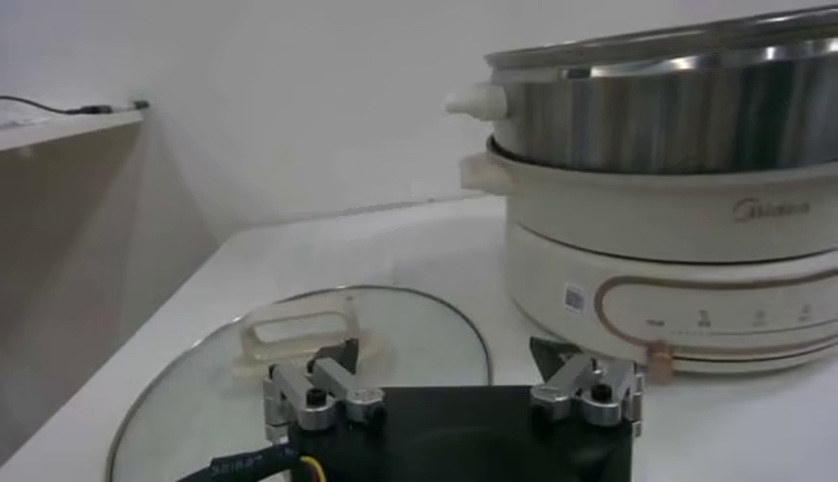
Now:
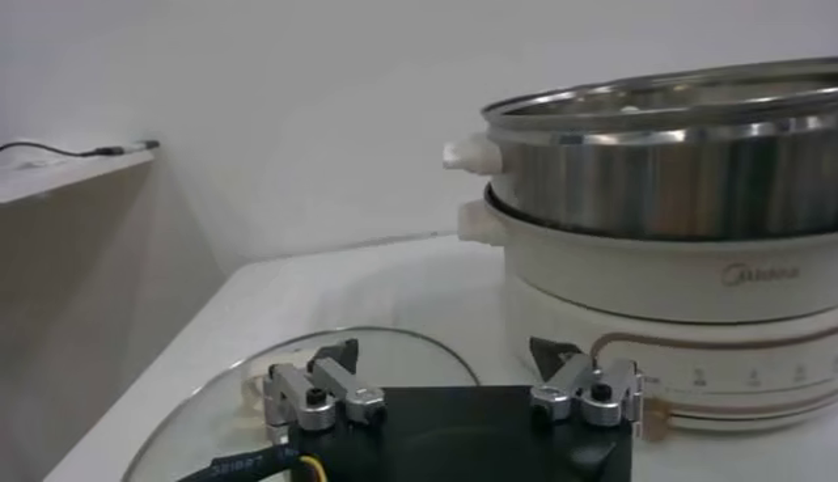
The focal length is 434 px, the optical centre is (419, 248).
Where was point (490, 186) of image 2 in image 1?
[493, 137]
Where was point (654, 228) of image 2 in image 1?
[663, 163]
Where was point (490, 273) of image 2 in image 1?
[489, 234]
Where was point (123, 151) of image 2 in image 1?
[111, 110]
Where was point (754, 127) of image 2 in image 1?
[770, 51]
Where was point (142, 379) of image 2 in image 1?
[139, 337]
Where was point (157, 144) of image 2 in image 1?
[147, 105]
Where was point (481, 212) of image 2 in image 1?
[483, 163]
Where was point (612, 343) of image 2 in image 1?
[618, 288]
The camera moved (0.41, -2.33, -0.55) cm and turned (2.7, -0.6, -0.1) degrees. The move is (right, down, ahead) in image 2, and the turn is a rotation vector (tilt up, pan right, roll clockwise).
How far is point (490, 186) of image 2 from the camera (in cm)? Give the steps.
Match in image 1: (493, 137)
Lens distortion: small
Without the rotation = (493, 137) rotated by (-2.7, 0.6, 0.1) degrees = (497, 158)
Parallax in y = 158 - 186 = -28 px
Pixels from centre = 158 - 248 = -90 px
Depth = (focal length * move down - pixels from centre * move ahead) / parallax = (434 * (-2.33) - (-90) * (-0.55)) / (-28) = (-1011.22 - 49.5) / (-28) = -1060.72 / (-28) = 37.9 cm
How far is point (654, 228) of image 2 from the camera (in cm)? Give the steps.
Match in image 1: (663, 163)
Lens distortion: small
Without the rotation = (663, 163) rotated by (-2.7, 0.6, 0.1) degrees = (667, 184)
Parallax in y = 184 - 228 = -44 px
Pixels from centre = 184 - 248 = -64 px
Depth = (focal length * move down - pixels from centre * move ahead) / parallax = (434 * (-2.33) - (-64) * (-0.55)) / (-44) = (-1011.22 - 35.2) / (-44) = -1046.42 / (-44) = 23.8 cm
